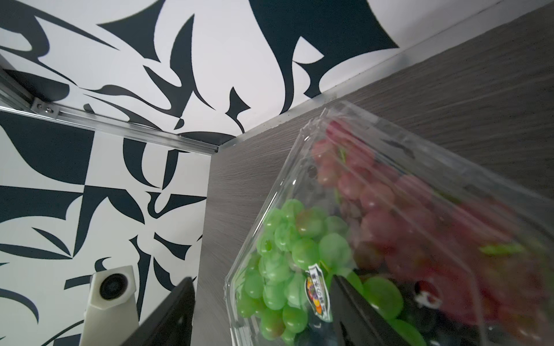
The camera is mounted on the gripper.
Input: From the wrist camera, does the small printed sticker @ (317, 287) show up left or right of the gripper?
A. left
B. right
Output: B. right
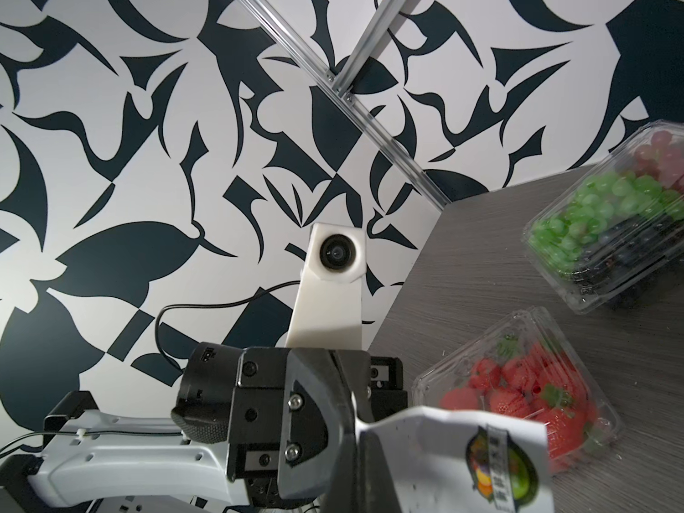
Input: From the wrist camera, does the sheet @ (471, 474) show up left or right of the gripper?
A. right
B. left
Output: A. right
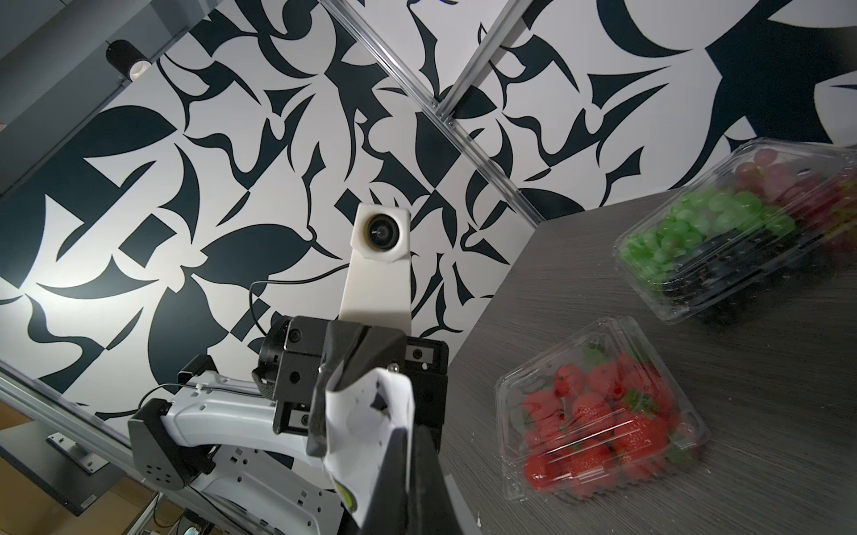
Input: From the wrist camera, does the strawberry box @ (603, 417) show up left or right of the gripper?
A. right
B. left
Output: A. right
